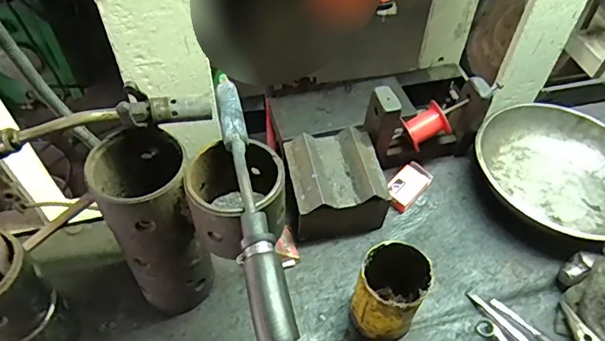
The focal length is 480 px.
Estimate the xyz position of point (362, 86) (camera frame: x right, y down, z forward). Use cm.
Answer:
(13.7, -19.2, 108.5)

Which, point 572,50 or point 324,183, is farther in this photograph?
point 572,50

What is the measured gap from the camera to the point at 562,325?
57.5 centimetres

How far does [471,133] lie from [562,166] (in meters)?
0.173

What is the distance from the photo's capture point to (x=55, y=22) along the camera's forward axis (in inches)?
68.15

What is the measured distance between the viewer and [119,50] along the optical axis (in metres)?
0.658

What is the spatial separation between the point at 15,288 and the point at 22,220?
230 mm

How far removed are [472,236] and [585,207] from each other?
18.6 centimetres

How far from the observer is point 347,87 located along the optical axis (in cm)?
109.0

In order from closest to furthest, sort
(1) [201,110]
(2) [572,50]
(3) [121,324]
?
(1) [201,110], (3) [121,324], (2) [572,50]

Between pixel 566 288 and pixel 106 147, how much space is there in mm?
567

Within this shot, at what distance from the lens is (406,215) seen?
0.673 metres

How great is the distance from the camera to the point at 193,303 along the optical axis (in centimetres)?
57.7

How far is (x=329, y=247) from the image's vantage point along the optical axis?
0.639 metres

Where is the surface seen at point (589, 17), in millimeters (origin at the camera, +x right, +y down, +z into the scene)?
(612, -326, 1013)

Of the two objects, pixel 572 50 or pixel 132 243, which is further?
pixel 572 50

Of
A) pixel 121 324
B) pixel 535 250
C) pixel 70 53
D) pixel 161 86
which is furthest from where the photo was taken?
pixel 70 53

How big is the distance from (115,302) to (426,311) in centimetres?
38.8

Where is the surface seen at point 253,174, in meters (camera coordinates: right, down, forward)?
(-0.050, 0.004, 0.483)

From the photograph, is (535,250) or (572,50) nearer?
(535,250)

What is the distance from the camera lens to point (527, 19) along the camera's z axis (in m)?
0.811

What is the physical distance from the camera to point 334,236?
2.108 feet

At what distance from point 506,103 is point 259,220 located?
2.383 feet
